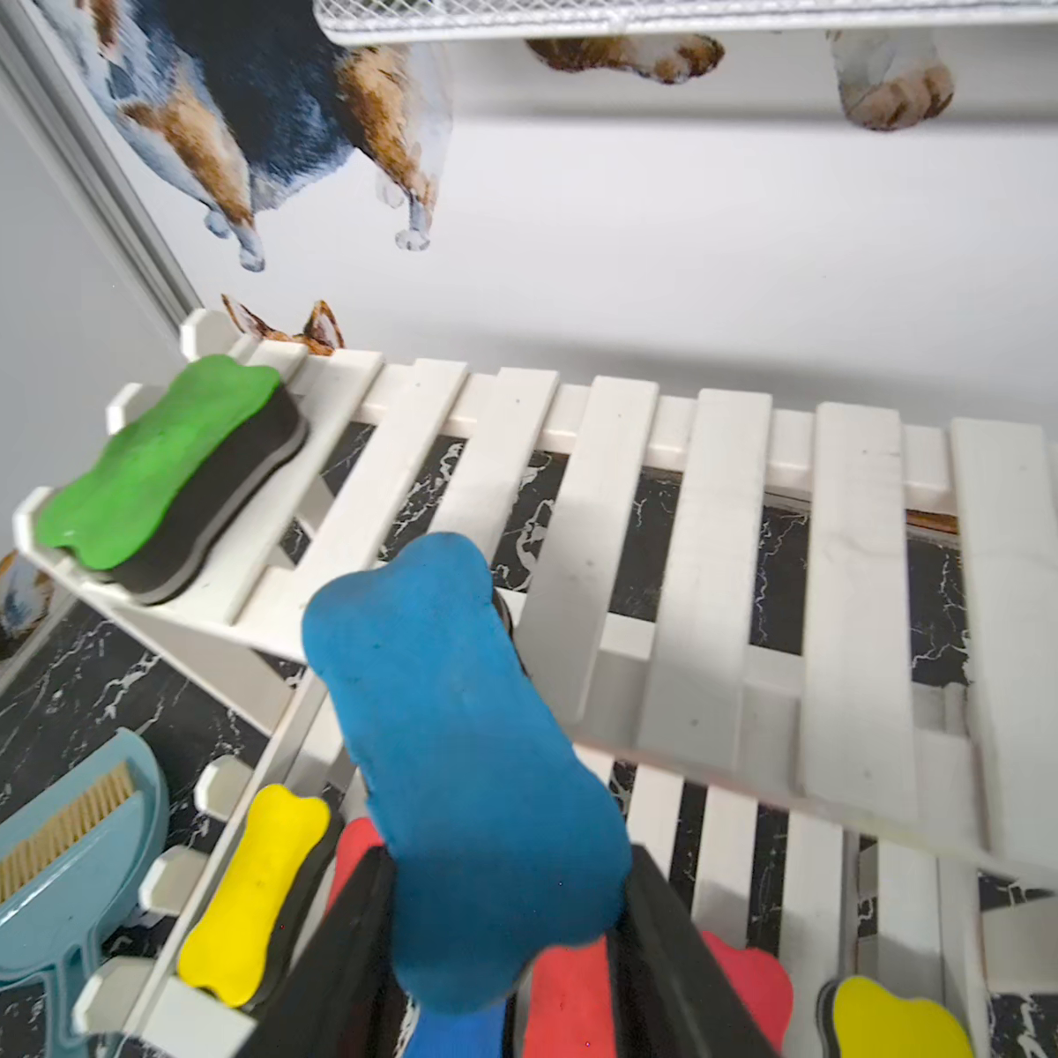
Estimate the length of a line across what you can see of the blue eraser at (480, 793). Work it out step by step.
Actual span ≈ 7.2 cm
Edges: (411, 543), (527, 963)
Span in the image = √((527 − 411)² + (963 − 543)²) = 436 px
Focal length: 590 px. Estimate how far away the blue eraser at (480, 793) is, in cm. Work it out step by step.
Distance from the camera = focal length × actual span ÷ span in the image = 590 × 7.2 ÷ 436 = 9.7 cm
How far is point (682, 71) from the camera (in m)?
0.317
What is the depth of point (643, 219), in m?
0.385
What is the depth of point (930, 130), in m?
0.294
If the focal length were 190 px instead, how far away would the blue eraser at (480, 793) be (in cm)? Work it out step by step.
Distance from the camera = focal length × actual span ÷ span in the image = 190 × 7.2 ÷ 436 = 3.1 cm
